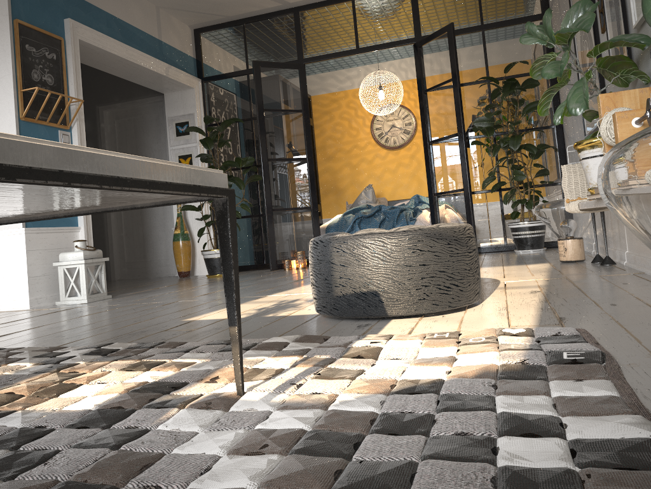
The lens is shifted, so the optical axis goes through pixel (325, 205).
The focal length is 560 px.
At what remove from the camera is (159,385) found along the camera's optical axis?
1.36 m

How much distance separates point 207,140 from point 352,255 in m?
4.28

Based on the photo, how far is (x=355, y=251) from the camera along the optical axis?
7.09 feet

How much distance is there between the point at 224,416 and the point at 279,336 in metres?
0.93

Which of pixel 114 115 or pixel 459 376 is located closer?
pixel 459 376

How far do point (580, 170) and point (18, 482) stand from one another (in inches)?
130

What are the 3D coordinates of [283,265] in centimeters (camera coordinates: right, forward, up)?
(-45, 602, -63)

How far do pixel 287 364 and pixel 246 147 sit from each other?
5400 mm

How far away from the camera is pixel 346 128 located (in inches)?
358

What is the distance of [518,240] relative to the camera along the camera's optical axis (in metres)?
5.30

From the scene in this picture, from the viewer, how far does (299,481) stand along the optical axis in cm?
75

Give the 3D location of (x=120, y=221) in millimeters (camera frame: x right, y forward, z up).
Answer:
(-2704, 7418, -201)

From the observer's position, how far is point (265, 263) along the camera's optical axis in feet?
21.6

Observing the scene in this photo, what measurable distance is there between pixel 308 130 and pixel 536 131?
2.44 meters

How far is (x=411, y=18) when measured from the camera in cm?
613

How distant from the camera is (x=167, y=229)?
7.23 meters

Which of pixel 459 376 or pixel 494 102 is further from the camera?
pixel 494 102

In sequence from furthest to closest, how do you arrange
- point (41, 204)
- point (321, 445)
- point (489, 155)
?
point (489, 155) → point (41, 204) → point (321, 445)

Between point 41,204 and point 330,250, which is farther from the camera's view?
point 330,250

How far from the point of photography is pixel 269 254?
6065 millimetres

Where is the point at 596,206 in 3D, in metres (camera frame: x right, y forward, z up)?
(1.18, 2.46, 0.00)

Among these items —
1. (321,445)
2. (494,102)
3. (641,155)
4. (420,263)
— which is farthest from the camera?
(494,102)

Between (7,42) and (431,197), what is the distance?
4105mm
